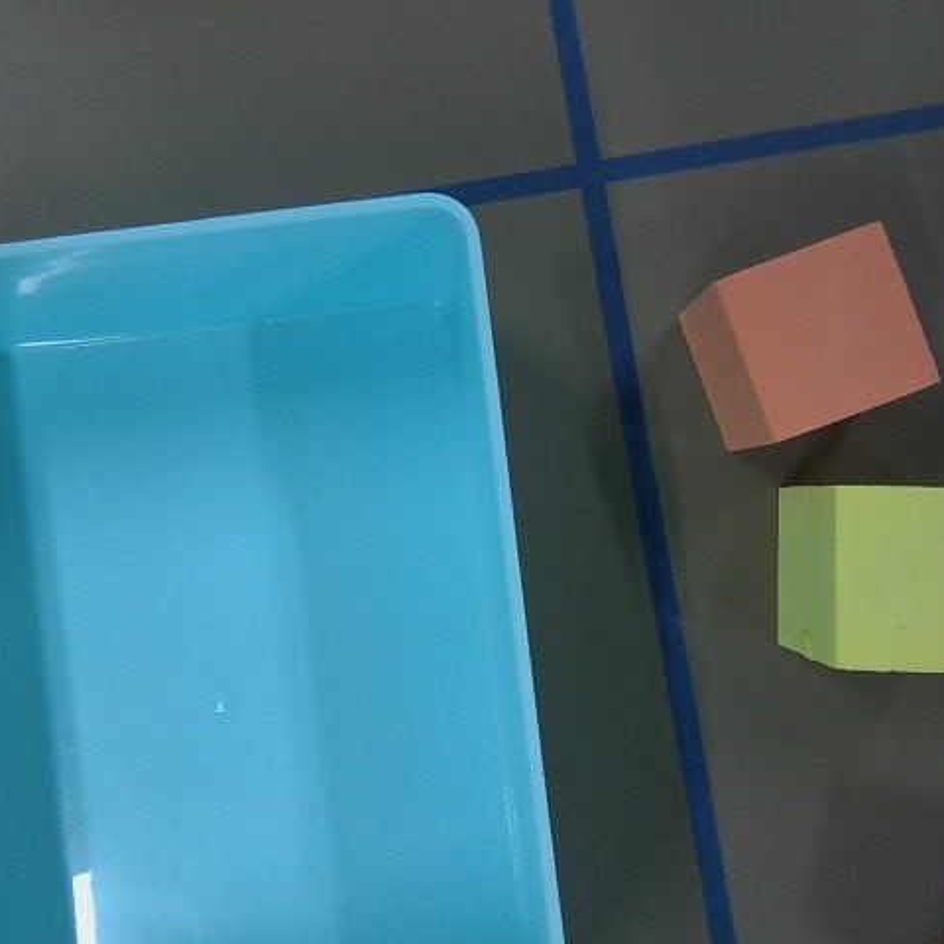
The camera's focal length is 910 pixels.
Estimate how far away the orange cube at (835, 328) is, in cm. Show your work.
Actual span ≈ 7.9 cm
Endpoints: (702, 377), (910, 301)
Span in the image = √((910 - 702)² + (377 - 301)²) = 221 px
Distance = focal length · actual span / span in the image = 910 · 7.9 / 221 = 32.5 cm
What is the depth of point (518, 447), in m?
0.377
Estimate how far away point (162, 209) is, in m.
0.378
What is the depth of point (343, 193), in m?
0.378
